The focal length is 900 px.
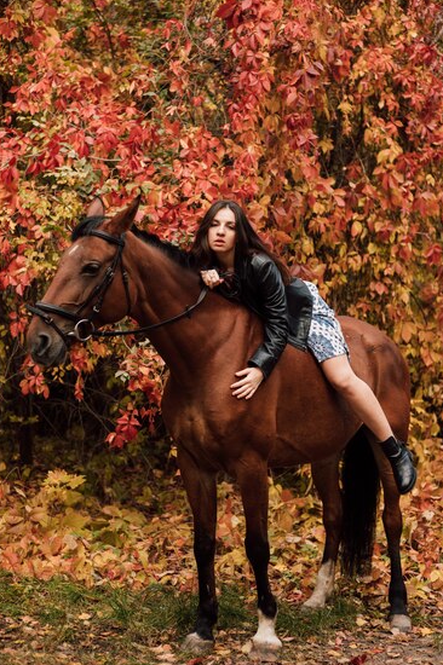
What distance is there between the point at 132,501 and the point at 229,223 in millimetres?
4452

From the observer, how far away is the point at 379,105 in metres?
7.42

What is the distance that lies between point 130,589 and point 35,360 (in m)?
2.18

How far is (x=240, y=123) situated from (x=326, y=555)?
2.90 m

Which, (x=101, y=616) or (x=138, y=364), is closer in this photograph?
(x=101, y=616)

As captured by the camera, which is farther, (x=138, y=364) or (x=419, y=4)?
(x=419, y=4)

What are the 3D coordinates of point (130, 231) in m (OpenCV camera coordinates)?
(-0.46, -0.50, 4.47)

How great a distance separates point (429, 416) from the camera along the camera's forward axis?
8.91 meters

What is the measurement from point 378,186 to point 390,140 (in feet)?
1.95

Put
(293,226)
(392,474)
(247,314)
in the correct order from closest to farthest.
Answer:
1. (247,314)
2. (392,474)
3. (293,226)

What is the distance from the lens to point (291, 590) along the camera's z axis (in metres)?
6.00

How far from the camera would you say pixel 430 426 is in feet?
29.1

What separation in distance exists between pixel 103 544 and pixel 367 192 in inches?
135

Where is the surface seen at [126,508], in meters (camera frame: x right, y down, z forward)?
(-0.86, 1.60, 8.19)

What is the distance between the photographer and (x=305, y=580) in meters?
6.05

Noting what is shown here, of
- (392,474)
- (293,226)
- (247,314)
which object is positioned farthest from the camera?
(293,226)

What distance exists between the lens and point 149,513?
323 inches

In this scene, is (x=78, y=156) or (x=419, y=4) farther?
(x=419, y=4)

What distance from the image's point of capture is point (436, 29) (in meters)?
7.94

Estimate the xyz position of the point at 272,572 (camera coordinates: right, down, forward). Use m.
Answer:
(0.36, 1.70, 6.39)

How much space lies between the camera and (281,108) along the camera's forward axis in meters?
6.62

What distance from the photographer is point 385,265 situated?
775 centimetres

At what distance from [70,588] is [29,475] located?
349 cm
